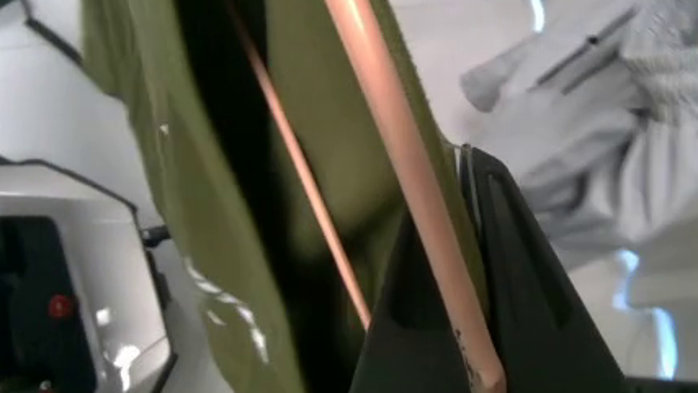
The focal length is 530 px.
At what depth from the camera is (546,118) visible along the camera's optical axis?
0.50 m

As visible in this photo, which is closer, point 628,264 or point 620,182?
point 620,182

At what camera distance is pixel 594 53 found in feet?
1.52

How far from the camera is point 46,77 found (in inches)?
44.77

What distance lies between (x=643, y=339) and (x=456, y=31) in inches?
37.38

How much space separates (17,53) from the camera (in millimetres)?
1135

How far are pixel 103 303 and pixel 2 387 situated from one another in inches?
7.27

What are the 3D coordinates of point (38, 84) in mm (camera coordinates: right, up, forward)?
(-620, 227, 1130)

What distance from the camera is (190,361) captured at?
3.499 ft

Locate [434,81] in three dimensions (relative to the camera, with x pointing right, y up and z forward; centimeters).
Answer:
(22.2, 29.9, 134.9)

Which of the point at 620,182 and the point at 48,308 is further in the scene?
the point at 48,308

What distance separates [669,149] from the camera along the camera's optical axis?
27.0cm

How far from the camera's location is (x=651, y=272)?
120.7cm

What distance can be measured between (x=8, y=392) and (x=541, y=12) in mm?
1468

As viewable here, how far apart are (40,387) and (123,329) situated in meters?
0.17

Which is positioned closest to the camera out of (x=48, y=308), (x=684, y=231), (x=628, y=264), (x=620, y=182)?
(x=620, y=182)

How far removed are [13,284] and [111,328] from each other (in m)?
0.16

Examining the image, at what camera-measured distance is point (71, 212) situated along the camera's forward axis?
845mm

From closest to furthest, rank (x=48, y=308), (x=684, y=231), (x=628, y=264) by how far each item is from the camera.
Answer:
(x=48, y=308) → (x=684, y=231) → (x=628, y=264)

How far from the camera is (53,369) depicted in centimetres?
81.7

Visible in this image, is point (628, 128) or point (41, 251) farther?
point (41, 251)

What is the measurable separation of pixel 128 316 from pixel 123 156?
0.41m

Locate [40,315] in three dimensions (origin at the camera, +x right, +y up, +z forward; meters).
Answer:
(-0.440, -0.170, 0.817)
